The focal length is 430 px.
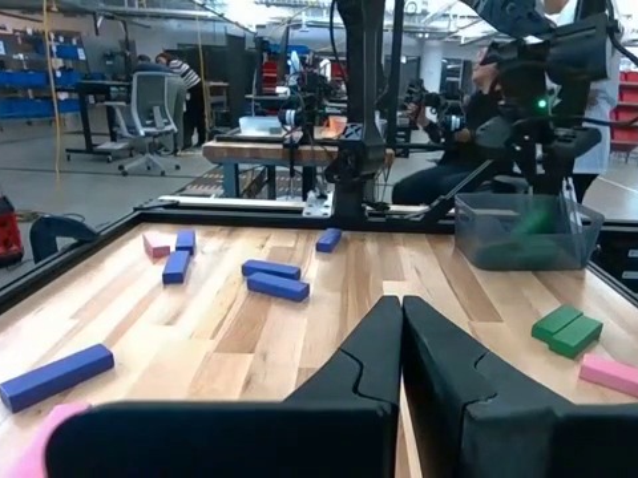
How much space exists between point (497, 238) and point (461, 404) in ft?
1.920

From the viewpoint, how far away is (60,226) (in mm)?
653

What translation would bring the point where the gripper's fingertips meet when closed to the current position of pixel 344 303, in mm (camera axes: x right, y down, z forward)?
(10, 57, 403)

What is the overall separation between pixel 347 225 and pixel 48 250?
45.7cm

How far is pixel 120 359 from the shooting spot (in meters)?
0.411

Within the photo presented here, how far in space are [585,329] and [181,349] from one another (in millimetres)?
410

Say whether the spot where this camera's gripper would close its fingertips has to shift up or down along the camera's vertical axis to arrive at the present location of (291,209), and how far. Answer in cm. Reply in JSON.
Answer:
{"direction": "up", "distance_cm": 7.6}

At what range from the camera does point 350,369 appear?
0.066 metres

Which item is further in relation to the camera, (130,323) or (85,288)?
(85,288)

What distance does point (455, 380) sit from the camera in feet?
0.207

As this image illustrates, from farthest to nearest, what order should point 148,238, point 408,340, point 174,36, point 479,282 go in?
1. point 174,36
2. point 148,238
3. point 479,282
4. point 408,340

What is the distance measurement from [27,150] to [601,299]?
6147 millimetres

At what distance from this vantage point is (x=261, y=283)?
53.8 centimetres

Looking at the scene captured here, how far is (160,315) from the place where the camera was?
1.589 ft

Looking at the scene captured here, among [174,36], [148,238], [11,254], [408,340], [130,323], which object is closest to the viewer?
[408,340]

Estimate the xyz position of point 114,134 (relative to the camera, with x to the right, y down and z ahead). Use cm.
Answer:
(-249.1, -128.4, 558.6)

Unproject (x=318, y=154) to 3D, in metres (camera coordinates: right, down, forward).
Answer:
(0.003, -0.358, 1.847)

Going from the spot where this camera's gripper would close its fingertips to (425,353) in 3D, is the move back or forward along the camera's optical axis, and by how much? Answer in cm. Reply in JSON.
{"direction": "back", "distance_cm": 3.1}

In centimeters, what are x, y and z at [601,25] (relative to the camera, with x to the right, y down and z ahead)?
(34.4, -26.0, 48.9)

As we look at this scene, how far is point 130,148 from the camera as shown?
18.065 ft

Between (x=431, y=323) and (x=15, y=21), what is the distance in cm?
580.8

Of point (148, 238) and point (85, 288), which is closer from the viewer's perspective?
point (85, 288)

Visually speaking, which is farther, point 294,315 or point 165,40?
point 165,40

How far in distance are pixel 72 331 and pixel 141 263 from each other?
0.569 feet

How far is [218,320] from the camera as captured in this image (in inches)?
18.70

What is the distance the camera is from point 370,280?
0.572m

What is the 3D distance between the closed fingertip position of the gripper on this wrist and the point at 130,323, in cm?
42.7
